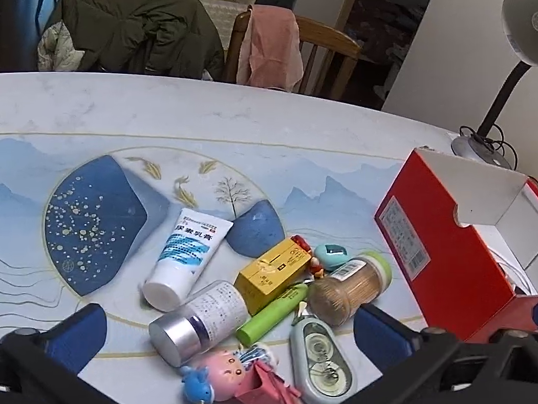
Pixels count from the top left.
From the camera's view, to catch the white cream tube before it topples sideways into the small bottle at (x=336, y=298), put the support on its right or left side? Answer in JSON.
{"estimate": "right"}

If the white cream tube is nudged a bit to the right in the camera view, does the horizontal gap between it and the small bottle at (x=336, y=298) shrink? Answer in JSON.
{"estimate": "yes"}

